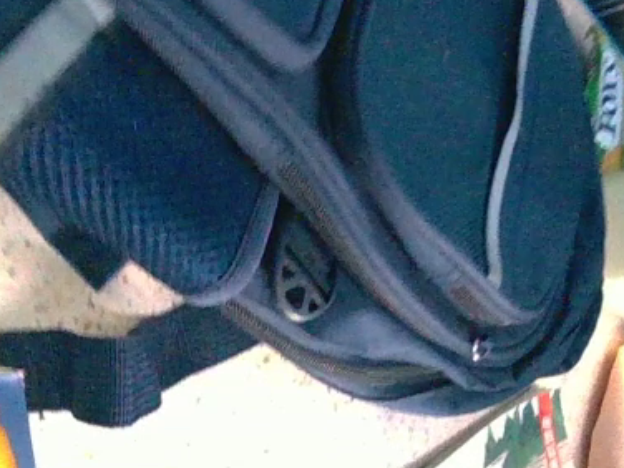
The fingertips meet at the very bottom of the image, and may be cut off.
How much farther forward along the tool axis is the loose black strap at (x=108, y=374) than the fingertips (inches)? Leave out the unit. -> 2.6
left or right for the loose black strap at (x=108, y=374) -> left
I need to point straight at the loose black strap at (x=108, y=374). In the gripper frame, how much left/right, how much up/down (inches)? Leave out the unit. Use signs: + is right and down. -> (-2.3, 1.6)
